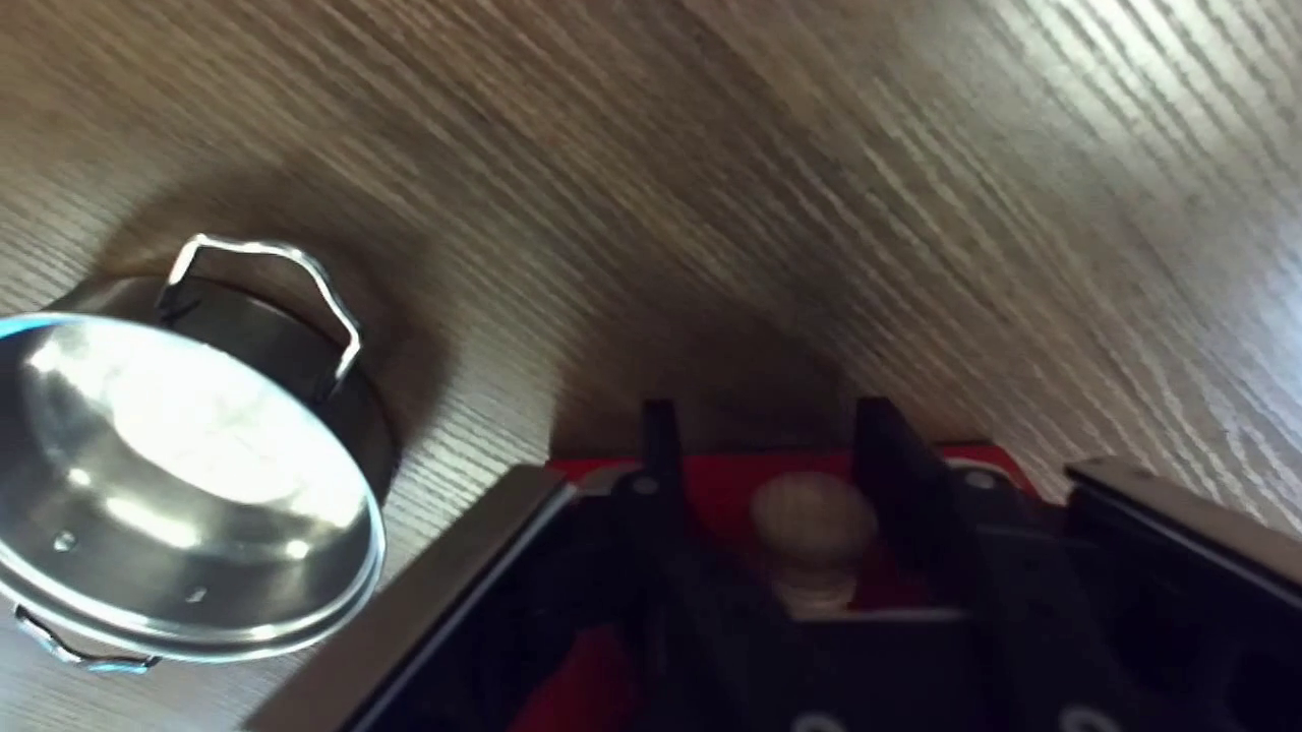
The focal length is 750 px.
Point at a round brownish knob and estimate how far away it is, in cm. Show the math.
Position in the image: (811, 511)
Endpoints: (767, 556), (876, 521)
Size in the image = sqrt((876 - 767)^2 + (556 - 521)^2) = 114 px
True size: about 2.3 cm
Distance from the camera = focal length * true size / size in the image = 750 * 2.3 / 114 = 15.1 cm
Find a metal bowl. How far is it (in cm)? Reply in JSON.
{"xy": [200, 455], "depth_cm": 19.6}
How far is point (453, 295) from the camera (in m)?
0.173
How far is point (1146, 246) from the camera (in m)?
0.163
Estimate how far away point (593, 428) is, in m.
0.191
